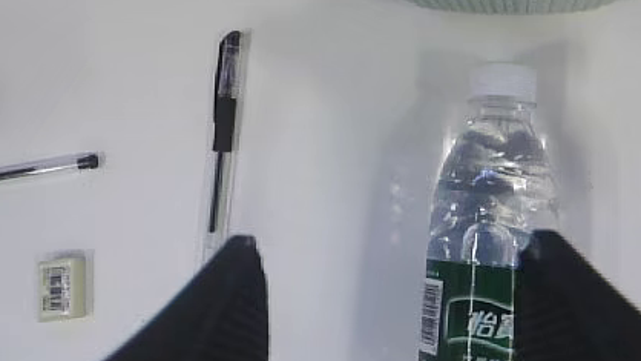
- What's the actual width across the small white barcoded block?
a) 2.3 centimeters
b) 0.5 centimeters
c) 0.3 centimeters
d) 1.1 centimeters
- a
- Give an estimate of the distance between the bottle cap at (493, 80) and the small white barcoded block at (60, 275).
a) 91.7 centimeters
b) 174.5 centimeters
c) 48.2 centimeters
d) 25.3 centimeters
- d
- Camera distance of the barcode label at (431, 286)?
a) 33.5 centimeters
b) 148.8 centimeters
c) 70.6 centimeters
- a
